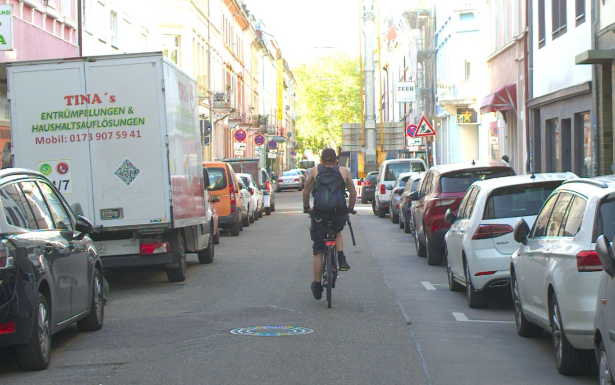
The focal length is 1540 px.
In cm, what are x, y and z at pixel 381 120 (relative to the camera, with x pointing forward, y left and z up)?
(7779, -372, 359)

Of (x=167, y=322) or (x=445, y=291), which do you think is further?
(x=445, y=291)

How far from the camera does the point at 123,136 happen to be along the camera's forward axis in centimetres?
2111

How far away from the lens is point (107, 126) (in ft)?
69.3

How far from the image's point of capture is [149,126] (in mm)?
21124

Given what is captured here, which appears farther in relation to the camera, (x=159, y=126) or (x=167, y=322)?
(x=159, y=126)

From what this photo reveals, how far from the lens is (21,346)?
12360 mm

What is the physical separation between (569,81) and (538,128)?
677cm

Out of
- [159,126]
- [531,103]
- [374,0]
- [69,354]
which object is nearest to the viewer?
[69,354]

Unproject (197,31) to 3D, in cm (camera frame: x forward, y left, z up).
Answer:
(7034, 499, 727)

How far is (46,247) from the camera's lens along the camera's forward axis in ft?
41.0

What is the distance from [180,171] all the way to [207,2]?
172 feet

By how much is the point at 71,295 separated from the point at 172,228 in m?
7.86

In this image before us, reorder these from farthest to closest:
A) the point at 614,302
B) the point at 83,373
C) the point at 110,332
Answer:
the point at 110,332 > the point at 83,373 > the point at 614,302

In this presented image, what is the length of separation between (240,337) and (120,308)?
4380 millimetres

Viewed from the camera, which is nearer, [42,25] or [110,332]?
[110,332]

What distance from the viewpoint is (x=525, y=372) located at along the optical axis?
11729 millimetres

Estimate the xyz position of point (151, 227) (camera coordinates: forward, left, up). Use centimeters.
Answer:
(2117, 213, -48)

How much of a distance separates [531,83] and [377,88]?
34.5 m

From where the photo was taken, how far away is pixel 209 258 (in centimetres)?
2699

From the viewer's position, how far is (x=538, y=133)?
4426 cm

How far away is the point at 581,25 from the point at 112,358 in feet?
79.9

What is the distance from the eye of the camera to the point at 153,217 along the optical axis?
21.1 meters
